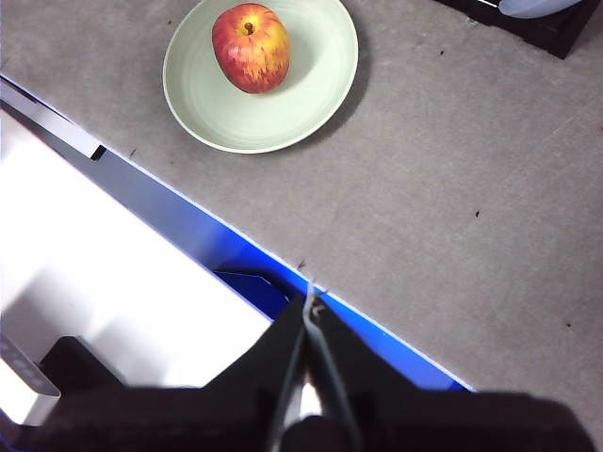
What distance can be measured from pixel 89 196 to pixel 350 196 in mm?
268

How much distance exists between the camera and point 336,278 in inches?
15.03

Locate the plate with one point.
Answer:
[227,104]

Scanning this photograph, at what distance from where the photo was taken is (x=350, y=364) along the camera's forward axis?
0.088 metres

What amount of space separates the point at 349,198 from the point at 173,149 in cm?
19.0

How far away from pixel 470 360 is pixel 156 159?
35.1 cm

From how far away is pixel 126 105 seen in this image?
0.461 metres

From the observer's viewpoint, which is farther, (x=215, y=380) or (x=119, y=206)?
(x=119, y=206)

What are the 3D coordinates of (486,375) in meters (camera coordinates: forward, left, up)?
(0.343, -0.143, -0.121)

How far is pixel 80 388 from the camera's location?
1.266 ft

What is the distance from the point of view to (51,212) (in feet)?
1.449

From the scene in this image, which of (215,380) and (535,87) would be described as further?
(535,87)

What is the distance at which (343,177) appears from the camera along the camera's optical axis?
40.4 centimetres

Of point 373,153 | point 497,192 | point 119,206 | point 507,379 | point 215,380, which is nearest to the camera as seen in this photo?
point 215,380

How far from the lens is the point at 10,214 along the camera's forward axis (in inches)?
17.66

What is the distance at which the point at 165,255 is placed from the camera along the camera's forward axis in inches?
16.22

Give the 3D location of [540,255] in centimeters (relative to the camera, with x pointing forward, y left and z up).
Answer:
(35.8, -19.4, -2.6)

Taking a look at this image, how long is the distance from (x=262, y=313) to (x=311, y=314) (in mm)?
283
